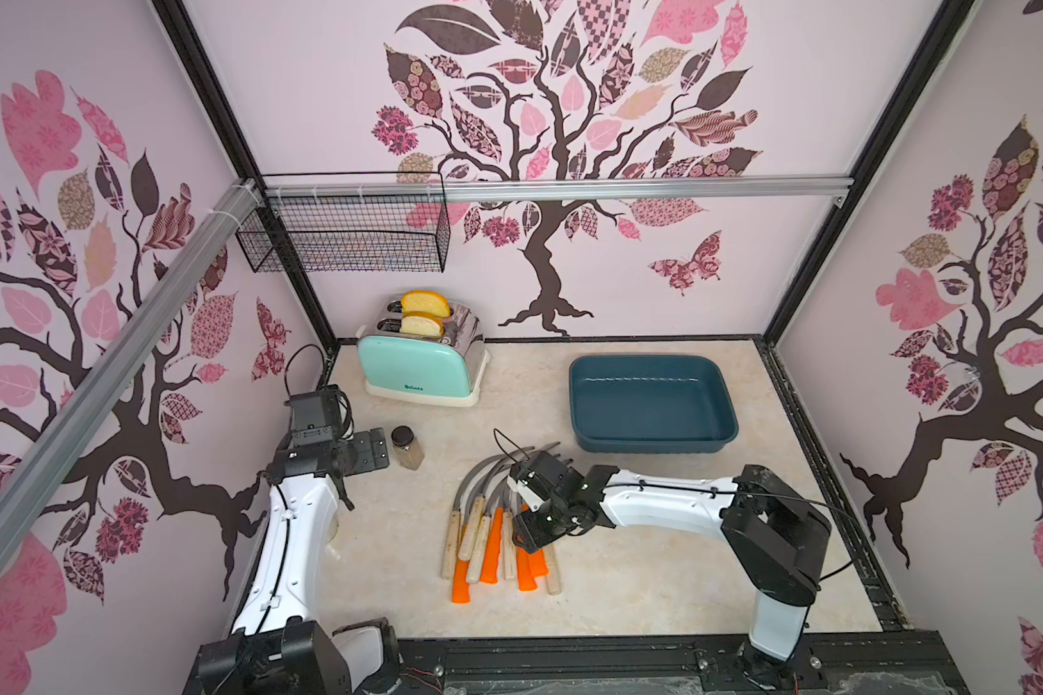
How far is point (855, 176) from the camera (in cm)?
92.0
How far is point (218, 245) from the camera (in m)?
0.794
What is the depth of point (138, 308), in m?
0.666
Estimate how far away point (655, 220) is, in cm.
103.4
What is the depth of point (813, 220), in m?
1.034
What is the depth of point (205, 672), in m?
0.380
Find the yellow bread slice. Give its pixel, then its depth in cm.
(427, 302), 102.7 cm
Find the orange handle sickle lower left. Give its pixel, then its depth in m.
(461, 583), 0.831 m
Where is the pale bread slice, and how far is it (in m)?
(413, 324), 0.996 m
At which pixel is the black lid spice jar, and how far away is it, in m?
(410, 456), 0.957 m
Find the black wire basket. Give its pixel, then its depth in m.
(286, 235), 0.994 m
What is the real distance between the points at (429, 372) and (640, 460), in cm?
49.6
